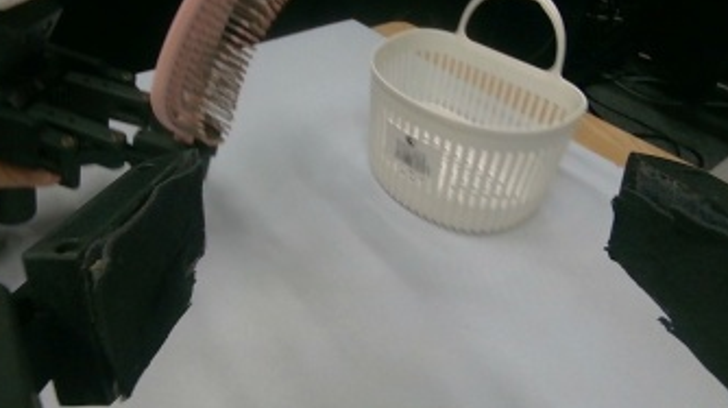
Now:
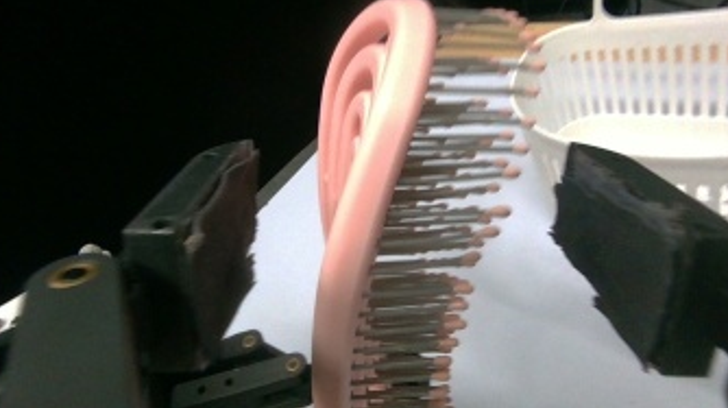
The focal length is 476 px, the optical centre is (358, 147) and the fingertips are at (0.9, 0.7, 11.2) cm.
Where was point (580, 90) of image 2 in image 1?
[425, 81]
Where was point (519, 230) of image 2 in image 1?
[344, 150]
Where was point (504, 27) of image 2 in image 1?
out of view
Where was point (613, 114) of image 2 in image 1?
[438, 106]
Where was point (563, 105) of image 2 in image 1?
[415, 92]
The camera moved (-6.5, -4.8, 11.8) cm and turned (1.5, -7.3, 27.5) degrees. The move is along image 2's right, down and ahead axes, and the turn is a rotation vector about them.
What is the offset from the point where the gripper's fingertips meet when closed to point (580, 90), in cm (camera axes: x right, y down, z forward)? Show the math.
In image 1: (425, 81)
Lens distortion: small
Corrected for the turn = (425, 81) rotated by (-1.5, 7.3, -27.5) degrees = (449, 54)
Disparity in x = 449 - 580 = -131 px
Pixels from centre = 449 - 358 = 91 px
Depth = (focal length * move right - pixels from centre * move ahead) / disparity = (476 * (-6.5) - 91 * 11.8) / (-131) = (-3094 - 1073.8) / (-131) = -4167.8 / (-131) = 31.8 cm
Right of the camera = (x - centre x) * depth / focal length = (580 - 358) * 31.8 / 476 = 14.8 cm
Down from the camera = (y - centre y) * depth / focal length = (90 - 147) * 31.8 / 476 = -3.8 cm
From the fingertips = (right, down, depth) - fingertips = (14.8, -3.8, 31.8) - (0.9, 0.7, 11.2) = (13.9, -4.5, 20.6) cm
Is that point where the fingertips would close? no
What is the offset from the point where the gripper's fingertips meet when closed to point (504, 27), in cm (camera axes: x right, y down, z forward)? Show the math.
In image 1: out of view, so can't triangulate
Estimated depth ~ 9.4 cm
Right of the camera = (x - centre x) * depth / focal length = (504 - 358) * 9.4 / 476 = 2.9 cm
Down from the camera = (y - centre y) * depth / focal length = (27 - 147) * 9.4 / 476 = -2.4 cm
From the fingertips = (right, down, depth) - fingertips = (2.9, -2.4, 9.4) - (0.9, 0.7, 11.2) = (2.0, -3.1, -1.8) cm
Is that point where the fingertips would close? no
